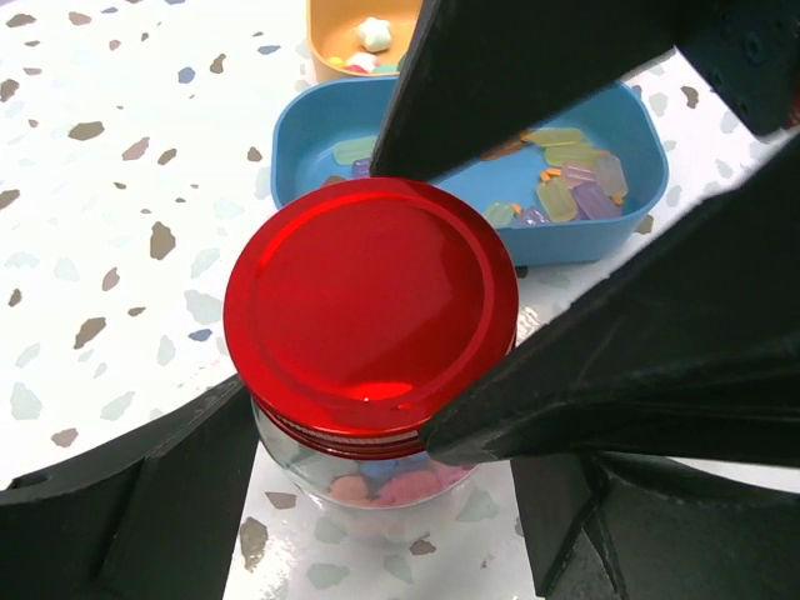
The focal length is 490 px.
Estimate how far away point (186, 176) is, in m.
0.283
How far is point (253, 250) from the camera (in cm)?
10.7
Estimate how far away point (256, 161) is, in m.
0.287
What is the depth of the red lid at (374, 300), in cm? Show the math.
Actual span ~ 6.3 cm
Endpoints: (271, 417), (462, 201)
Apparent span = sqrt((462 - 271)**2 + (417 - 201)**2) = 288 px
Distance = focal length * actual span / apparent span = 490 * 6.3 / 288 = 10.7 cm
